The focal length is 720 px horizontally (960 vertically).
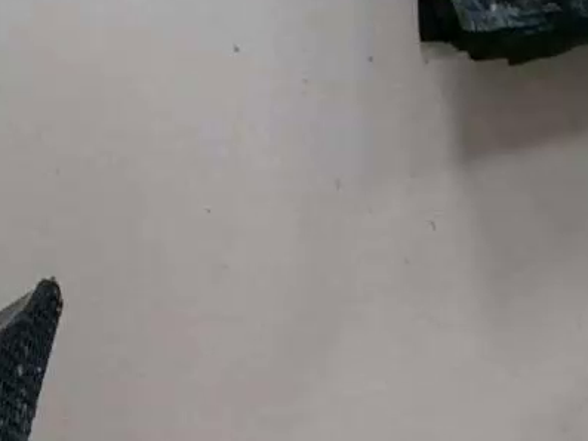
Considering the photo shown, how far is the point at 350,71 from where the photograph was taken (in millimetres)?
579

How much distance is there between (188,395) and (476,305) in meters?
0.258

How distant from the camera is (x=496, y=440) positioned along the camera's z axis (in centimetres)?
64.1

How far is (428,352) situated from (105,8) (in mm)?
345

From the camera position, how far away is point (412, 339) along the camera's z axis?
24.56 inches

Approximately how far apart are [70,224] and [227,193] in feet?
0.443

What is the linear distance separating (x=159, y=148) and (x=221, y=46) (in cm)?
8.2

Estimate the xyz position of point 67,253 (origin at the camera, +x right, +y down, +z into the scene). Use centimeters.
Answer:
(-19.3, 2.2, 61.3)

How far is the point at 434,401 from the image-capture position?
63.5 centimetres

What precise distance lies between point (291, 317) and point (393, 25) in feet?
0.663

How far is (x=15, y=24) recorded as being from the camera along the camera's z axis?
573 millimetres

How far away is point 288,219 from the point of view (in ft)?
1.984

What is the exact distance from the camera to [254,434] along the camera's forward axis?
64.4 centimetres

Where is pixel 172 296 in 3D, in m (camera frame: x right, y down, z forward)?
(-0.104, 0.050, 0.620)

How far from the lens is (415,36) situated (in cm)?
57.3

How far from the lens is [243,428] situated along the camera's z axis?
0.643m

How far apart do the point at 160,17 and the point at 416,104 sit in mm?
211

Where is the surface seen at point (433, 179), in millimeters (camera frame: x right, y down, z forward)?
(115, -25, 597)
